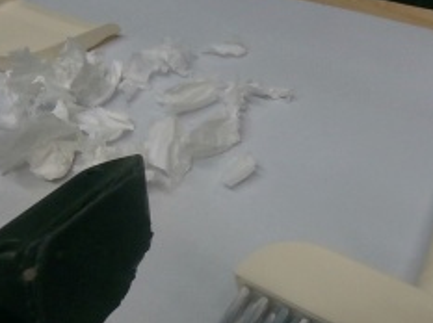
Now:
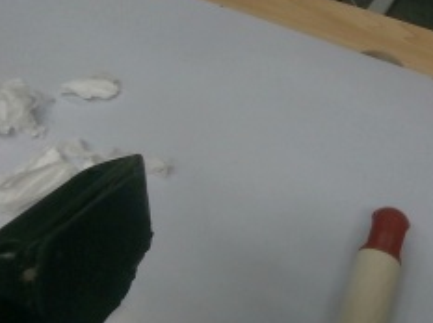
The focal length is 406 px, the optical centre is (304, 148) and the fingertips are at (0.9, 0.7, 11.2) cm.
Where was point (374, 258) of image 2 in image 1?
out of view
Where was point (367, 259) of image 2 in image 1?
out of view
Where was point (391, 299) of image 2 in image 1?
out of view
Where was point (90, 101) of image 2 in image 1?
[224, 57]
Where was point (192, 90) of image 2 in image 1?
[304, 51]
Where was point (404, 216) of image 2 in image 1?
out of view
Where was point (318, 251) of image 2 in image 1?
[423, 150]
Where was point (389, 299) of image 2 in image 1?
out of view
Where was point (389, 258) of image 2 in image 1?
out of view
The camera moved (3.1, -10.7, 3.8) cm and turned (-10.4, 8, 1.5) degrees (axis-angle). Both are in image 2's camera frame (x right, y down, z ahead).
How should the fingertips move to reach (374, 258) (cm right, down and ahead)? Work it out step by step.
Same point in image 1: out of view, so can't triangulate
Depth by eye ≈ 20.7 cm
Right of the camera = (x − centre x) × depth ÷ focal length = (374 − 304) × 20.7 ÷ 406 = 3.6 cm
Down from the camera = (y − centre y) × depth ÷ focal length = (258 − 148) × 20.7 ÷ 406 = 5.6 cm
From the fingertips = (right, down, depth) − fingertips = (3.6, 5.6, 20.7) − (0.9, 0.7, 11.2) = (2.7, 4.9, 9.5) cm
Is that point where the fingertips would close? no
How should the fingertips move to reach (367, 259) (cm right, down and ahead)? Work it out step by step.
Same point in image 1: out of view, so can't triangulate
Depth by eye ≈ 20.8 cm
Right of the camera = (x − centre x) × depth ÷ focal length = (367 − 304) × 20.8 ÷ 406 = 3.2 cm
Down from the camera = (y − centre y) × depth ÷ focal length = (259 − 148) × 20.8 ÷ 406 = 5.7 cm
From the fingertips = (right, down, depth) − fingertips = (3.2, 5.7, 20.8) − (0.9, 0.7, 11.2) = (2.3, 5.0, 9.6) cm
Is that point where the fingertips would close? no
